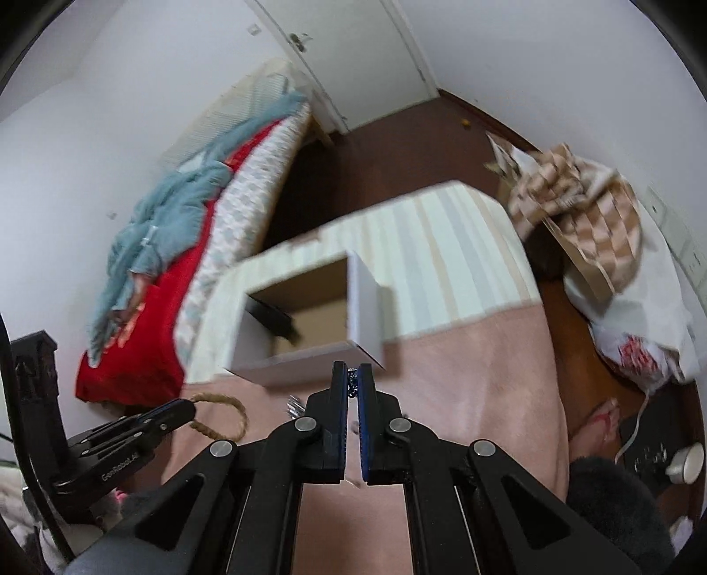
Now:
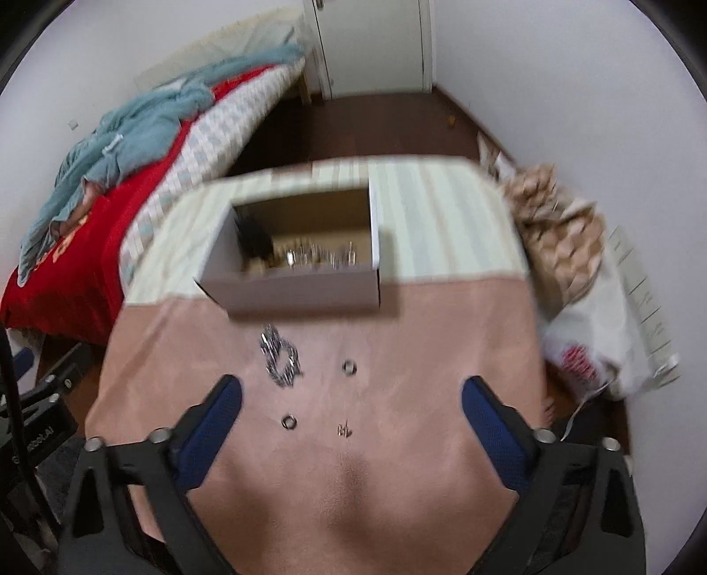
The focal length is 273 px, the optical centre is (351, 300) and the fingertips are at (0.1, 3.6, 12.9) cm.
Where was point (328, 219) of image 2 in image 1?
[330, 290]
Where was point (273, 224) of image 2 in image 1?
[286, 303]
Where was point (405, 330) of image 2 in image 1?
[409, 388]
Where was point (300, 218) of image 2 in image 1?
[306, 294]
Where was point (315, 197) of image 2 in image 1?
[310, 275]
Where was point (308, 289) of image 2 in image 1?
[315, 365]
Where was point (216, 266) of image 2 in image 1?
[243, 353]
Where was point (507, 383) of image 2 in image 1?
[511, 430]
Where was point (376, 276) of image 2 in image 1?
[360, 350]
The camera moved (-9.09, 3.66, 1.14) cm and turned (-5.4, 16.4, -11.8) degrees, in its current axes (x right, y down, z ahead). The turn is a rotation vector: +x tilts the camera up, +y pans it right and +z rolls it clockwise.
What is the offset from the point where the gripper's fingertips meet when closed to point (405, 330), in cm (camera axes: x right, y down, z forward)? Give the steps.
Match in image 1: (409, 388)
Lens distortion: small
Without the rotation = (409, 388) rotated by (5.4, -16.4, 11.8) degrees = (314, 361)
Shift in x = 314 − 405 = -91 px
Pixels from centre = 314 − 351 = -37 px
Depth = (focal length × move right − pixels from centre × move ahead) / shift = (273 × (-9.09) − (-37) × 1.14) / (-91) = (-2481.57 − (-42.18)) / (-91) = -2439.39 / (-91) = 26.8 cm
Right of the camera = (x − centre x) × depth / focal length = (405 − 351) × 26.8 / 273 = 5.3 cm
Down from the camera = (y − centre y) × depth / focal length = (330 − 300) × 26.8 / 273 = 2.9 cm
Offset = (right, down, depth) − fingertips = (5.3, 2.9, 26.8) − (0.1, 3.6, 12.9) = (5.2, -0.7, 13.9) cm
Would closing now pinch that exact spot? no
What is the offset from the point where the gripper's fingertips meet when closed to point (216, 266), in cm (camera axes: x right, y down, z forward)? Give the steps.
Match in image 1: (243, 353)
Lens distortion: small
Without the rotation = (243, 353) rotated by (5.4, -16.4, 11.8) degrees = (132, 298)
Shift in x = 132 − 216 = -84 px
Pixels from centre = 132 − 351 = -219 px
Depth = (focal length × move right − pixels from centre × move ahead) / shift = (273 × (-9.09) − (-219) × 1.14) / (-84) = (-2481.57 − (-249.66)) / (-84) = -2231.91 / (-84) = 26.6 cm
Right of the camera ≈ -14.5 cm
Down from the camera ≈ -3.6 cm
Offset = (right, down, depth) − fingertips = (-14.5, -3.6, 26.6) − (0.1, 3.6, 12.9) = (-14.6, -7.2, 13.7) cm
Would closing now pinch that exact spot? no
